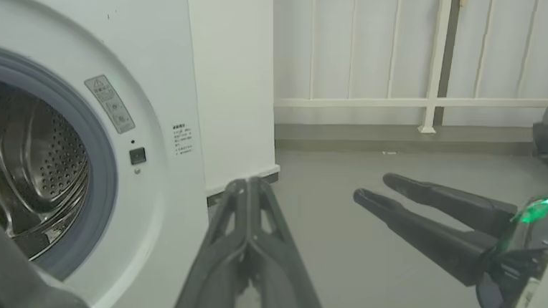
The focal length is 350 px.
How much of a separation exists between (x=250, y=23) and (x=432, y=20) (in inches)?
28.36

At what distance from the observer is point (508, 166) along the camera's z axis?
57.24 inches

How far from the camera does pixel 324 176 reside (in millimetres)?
1487

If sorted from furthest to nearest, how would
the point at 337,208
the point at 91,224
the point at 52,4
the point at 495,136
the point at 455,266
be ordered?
1. the point at 495,136
2. the point at 337,208
3. the point at 91,224
4. the point at 52,4
5. the point at 455,266

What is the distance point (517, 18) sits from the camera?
138.1cm

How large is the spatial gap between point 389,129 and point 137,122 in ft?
4.579

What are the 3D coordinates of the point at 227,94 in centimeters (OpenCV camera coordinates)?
(-17.0, -21.1, 125.8)

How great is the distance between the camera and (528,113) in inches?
60.14

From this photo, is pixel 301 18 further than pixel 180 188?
Yes

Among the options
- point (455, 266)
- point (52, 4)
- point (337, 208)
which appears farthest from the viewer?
point (337, 208)

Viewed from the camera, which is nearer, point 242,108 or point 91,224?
point 91,224

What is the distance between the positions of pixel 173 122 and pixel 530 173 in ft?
4.775

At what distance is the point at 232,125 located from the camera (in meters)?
1.309

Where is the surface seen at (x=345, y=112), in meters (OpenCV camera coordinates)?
(0.337, -0.195, 1.726)

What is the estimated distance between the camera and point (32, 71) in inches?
15.45

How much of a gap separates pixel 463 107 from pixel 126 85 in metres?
1.517

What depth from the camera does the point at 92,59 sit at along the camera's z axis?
43.2 centimetres

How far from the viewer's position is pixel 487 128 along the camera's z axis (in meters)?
1.601

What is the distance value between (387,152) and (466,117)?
1.214 feet

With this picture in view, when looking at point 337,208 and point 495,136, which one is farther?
point 495,136

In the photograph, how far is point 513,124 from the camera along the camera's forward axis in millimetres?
1573

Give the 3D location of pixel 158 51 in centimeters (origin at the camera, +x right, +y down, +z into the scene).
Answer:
(-15.3, -13.6, 46.4)

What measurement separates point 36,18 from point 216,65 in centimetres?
83.6
